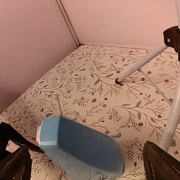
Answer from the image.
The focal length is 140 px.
What left-right shift would put the TCP in line with the tripod legs at (138, 66)? No need to be exact.
Right: 4 inches.
Along the line the hand is pointing, how far ahead of the fingertips does the tripod legs at (138, 66) lie? No need to be exact.
Approx. 8 inches.
